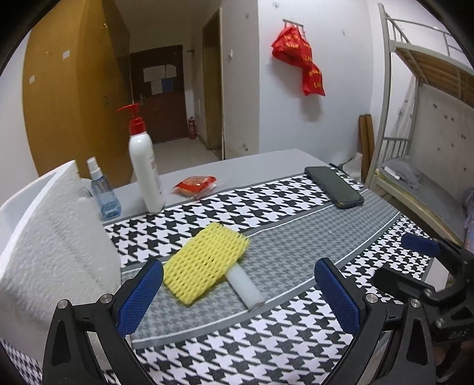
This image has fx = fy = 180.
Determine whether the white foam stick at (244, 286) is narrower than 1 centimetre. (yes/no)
No.
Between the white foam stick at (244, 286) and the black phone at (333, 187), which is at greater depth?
The black phone.
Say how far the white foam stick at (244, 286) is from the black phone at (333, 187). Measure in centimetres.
Just about 29 centimetres.
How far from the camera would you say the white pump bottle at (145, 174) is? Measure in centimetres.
About 27 centimetres from the camera.
